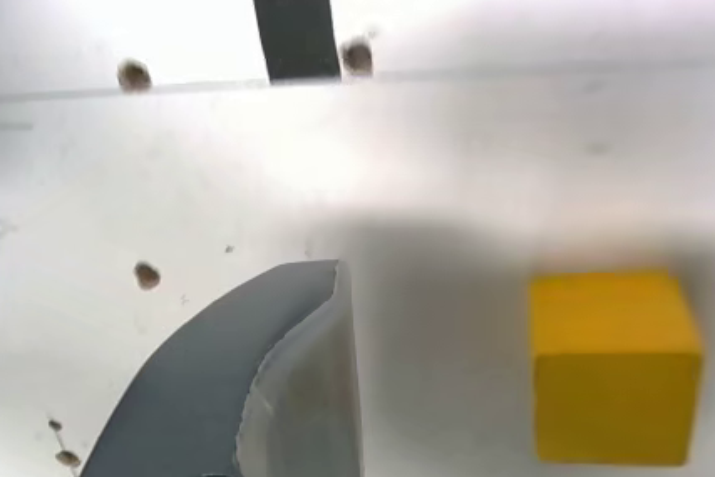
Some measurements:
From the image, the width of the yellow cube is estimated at 4 centimetres.
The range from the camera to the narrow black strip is 16 centimetres.
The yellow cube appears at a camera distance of 16 centimetres.
